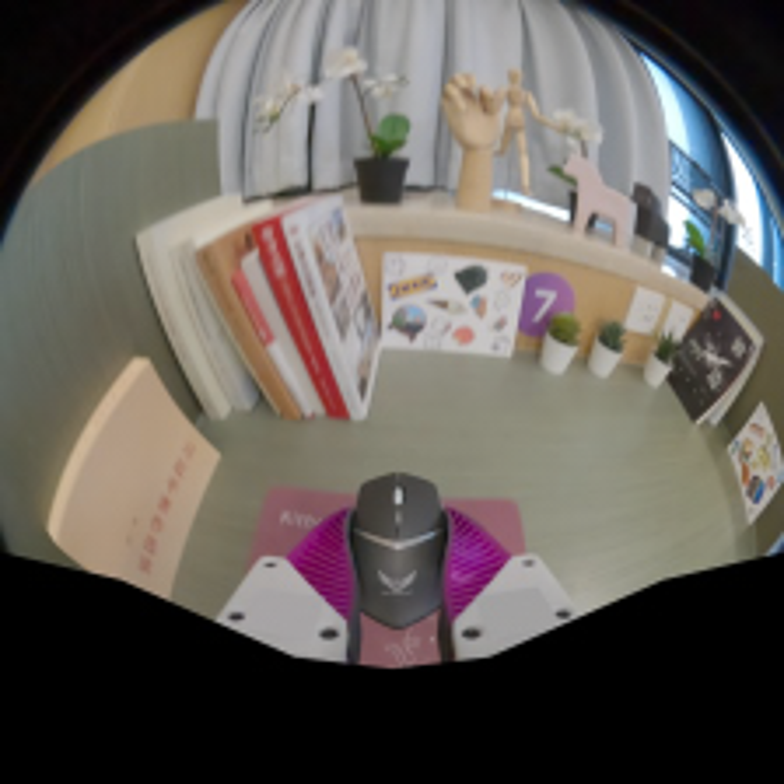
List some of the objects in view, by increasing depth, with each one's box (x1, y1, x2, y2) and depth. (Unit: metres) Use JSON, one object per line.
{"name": "white book", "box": [136, 196, 242, 420], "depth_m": 0.211}
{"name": "red book", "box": [252, 200, 350, 420], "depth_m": 0.237}
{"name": "white book", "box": [280, 196, 382, 420], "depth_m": 0.271}
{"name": "white book", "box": [175, 245, 259, 413], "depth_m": 0.305}
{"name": "white book", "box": [242, 248, 326, 416], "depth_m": 0.312}
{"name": "pink horse figurine", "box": [564, 154, 637, 248], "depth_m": 0.359}
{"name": "small potted plant", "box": [539, 312, 581, 374], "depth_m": 0.416}
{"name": "small potted plant", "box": [588, 322, 626, 378], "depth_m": 0.421}
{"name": "sticker sheet", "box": [382, 252, 528, 357], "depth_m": 0.441}

